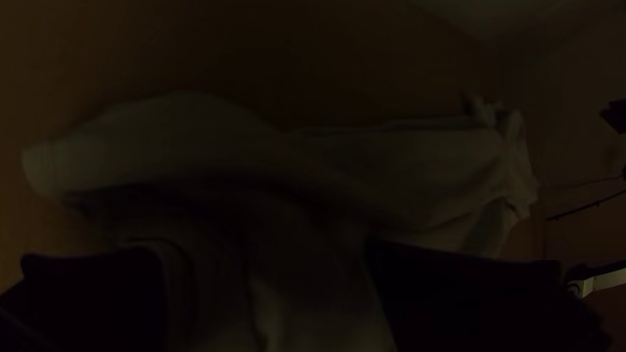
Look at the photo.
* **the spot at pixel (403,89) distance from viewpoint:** 226 millimeters.
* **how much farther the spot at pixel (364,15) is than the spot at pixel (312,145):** 98 millimeters.
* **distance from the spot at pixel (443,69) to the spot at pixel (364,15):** 140 millimeters.
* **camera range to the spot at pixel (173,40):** 123 millimeters.
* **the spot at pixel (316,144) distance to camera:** 142 millimeters.
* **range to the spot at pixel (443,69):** 304 millimeters.
